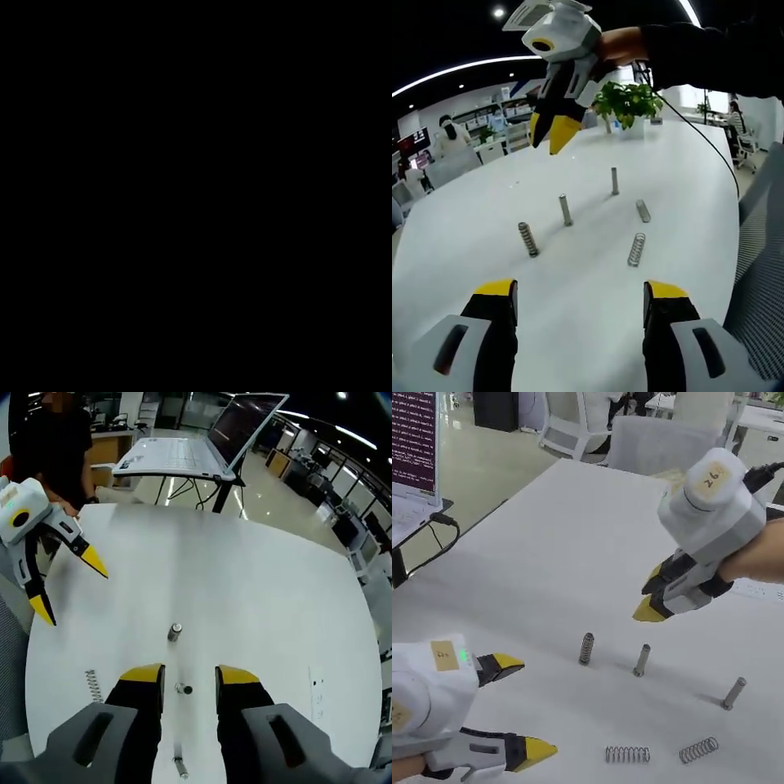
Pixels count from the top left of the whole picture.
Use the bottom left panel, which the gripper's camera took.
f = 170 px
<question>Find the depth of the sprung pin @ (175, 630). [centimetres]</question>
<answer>21.8 centimetres</answer>
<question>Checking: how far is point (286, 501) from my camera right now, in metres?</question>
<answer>2.734 metres</answer>
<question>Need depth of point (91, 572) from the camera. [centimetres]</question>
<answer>28.7 centimetres</answer>
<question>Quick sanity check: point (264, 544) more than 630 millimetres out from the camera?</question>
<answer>no</answer>
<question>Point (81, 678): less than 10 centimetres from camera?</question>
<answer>no</answer>
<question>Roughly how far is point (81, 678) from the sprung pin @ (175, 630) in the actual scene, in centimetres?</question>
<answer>16.9 centimetres</answer>
